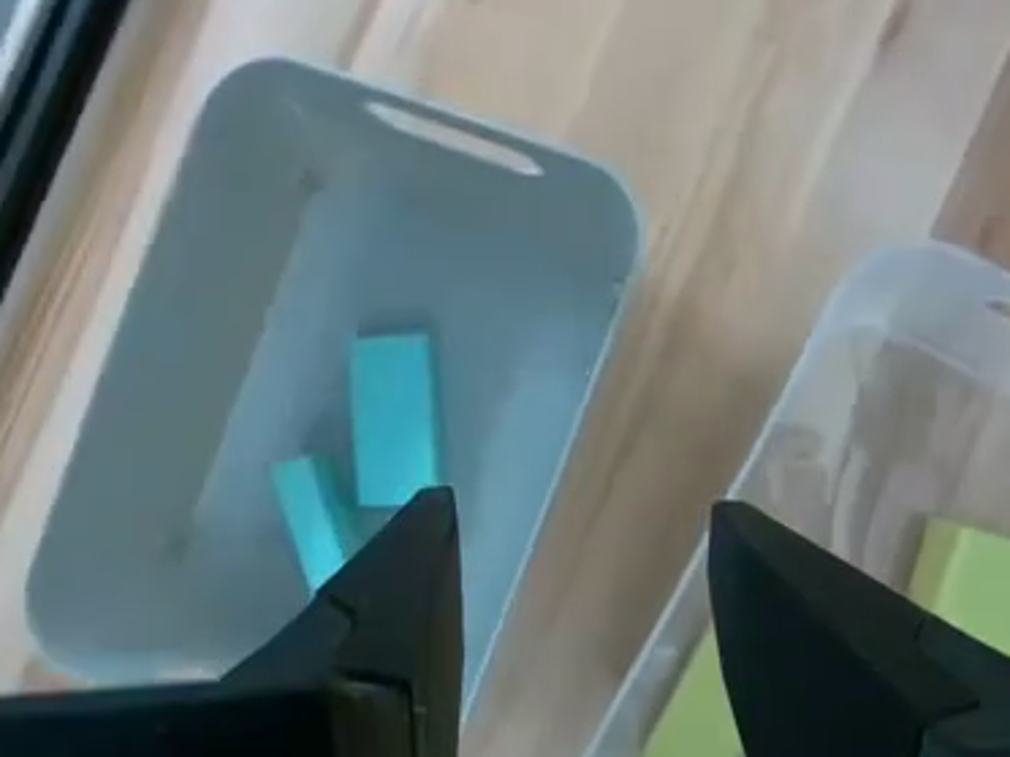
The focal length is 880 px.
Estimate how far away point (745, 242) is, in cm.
31.9
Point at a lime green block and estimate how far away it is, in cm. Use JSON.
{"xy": [984, 573], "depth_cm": 27.4}
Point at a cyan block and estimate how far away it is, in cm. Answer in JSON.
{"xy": [397, 468], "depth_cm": 31.3}
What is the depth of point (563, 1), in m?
0.33
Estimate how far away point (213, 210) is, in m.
0.28
